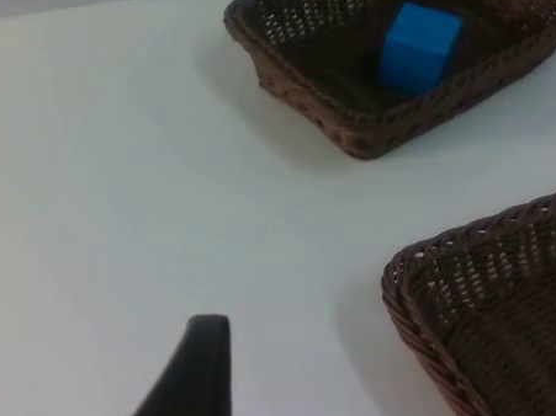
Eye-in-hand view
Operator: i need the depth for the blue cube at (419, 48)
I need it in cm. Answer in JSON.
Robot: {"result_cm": 59.1}
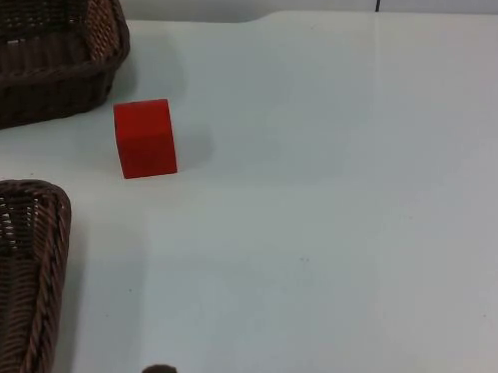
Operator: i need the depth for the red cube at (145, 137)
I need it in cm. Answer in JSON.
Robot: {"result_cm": 52.3}
